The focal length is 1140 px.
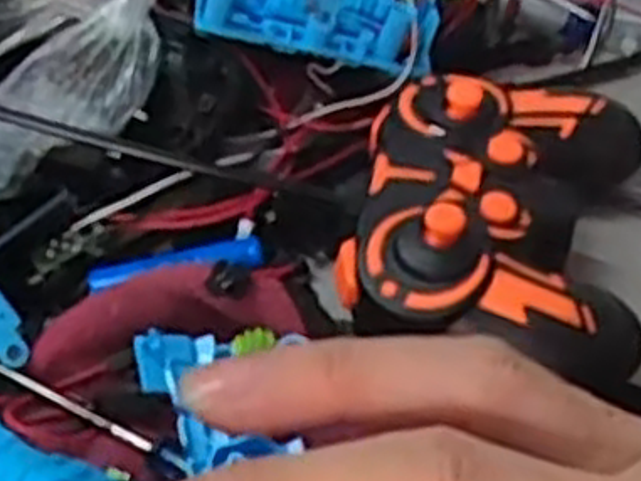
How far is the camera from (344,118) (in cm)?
35.1

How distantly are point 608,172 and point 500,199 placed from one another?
51 millimetres

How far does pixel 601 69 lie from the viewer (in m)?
0.380

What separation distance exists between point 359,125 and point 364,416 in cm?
16.4

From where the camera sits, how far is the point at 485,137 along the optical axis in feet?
1.056

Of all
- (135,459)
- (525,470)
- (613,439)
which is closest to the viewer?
(525,470)

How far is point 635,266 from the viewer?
1.095 ft

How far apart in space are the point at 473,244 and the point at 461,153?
0.106 feet

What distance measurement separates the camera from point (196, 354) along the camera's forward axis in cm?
29.2

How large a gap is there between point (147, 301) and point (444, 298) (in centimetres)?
8.3

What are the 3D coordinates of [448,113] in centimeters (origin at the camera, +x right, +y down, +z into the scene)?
(3.6, -3.6, 32.3)

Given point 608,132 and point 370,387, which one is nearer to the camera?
point 370,387

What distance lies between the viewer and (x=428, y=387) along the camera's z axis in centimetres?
19.8

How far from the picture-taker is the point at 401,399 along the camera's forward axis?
198 millimetres

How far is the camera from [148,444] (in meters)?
0.293

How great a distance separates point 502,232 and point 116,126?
116mm

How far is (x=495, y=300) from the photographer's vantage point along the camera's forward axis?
0.288m

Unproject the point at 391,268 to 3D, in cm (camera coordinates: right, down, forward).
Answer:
(1.8, 0.7, 29.2)

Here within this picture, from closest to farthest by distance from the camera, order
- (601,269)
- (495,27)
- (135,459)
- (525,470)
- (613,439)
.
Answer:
(525,470) → (613,439) → (135,459) → (601,269) → (495,27)

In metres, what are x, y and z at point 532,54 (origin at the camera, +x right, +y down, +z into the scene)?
(0.072, -0.063, 0.392)

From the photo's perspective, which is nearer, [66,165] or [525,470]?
[525,470]

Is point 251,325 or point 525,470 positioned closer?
point 525,470

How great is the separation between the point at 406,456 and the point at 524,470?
0.022 m
